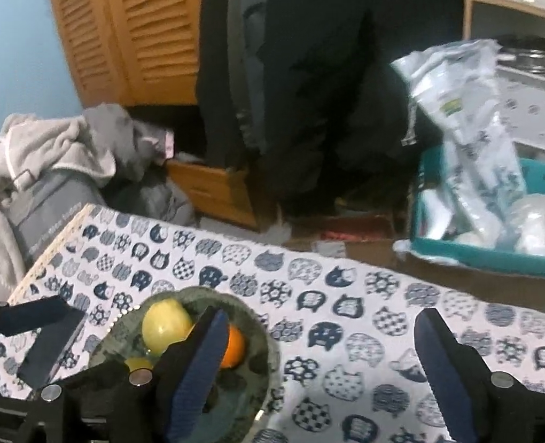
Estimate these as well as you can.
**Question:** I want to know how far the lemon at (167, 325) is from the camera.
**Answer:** 35.2 cm

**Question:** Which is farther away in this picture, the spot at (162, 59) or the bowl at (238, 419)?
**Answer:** The spot at (162, 59)

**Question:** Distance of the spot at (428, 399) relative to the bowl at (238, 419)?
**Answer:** 20.0 cm

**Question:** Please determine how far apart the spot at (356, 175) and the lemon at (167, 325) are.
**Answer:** 48.8 cm

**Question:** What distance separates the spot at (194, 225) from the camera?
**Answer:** 108.0 cm

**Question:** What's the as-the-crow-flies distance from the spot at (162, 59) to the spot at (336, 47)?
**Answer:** 50.2 cm

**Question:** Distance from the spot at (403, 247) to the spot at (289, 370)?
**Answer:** 28.9 cm

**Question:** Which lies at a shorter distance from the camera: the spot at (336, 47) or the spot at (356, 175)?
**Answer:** The spot at (336, 47)

